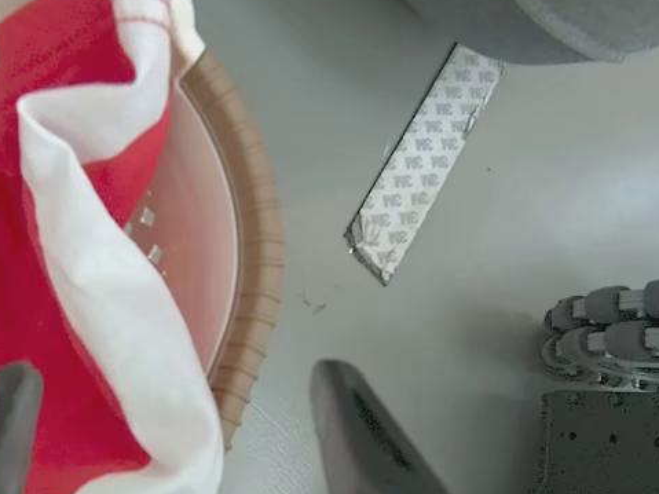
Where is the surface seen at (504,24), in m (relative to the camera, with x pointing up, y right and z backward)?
(0.107, 0.081, -0.370)

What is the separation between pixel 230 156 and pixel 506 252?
0.335m

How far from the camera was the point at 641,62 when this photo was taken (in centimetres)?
61.3

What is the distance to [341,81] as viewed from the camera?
16.47 inches

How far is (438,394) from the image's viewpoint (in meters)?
0.429

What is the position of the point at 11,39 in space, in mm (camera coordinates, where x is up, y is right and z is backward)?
(51, -76, -156)

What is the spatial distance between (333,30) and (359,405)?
35.6cm

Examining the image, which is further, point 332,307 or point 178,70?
point 332,307

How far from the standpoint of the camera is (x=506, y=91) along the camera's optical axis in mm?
506

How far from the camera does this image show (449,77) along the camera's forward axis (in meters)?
0.468

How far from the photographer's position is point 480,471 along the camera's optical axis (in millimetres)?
442

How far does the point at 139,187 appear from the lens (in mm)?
177

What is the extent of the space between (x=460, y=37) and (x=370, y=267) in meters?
0.132

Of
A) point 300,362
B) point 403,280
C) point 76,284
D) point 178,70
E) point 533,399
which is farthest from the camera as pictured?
point 533,399

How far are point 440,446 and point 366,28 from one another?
25.6cm

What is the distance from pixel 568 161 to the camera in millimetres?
539

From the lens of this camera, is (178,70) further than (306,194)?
No

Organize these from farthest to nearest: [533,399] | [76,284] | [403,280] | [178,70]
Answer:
[533,399] → [403,280] → [178,70] → [76,284]

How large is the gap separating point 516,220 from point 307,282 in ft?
0.587

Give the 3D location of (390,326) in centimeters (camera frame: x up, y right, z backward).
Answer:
(-4.8, 3.4, -41.4)

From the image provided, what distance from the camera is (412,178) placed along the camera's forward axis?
439 millimetres

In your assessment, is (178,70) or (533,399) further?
(533,399)

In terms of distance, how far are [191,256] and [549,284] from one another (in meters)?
0.365
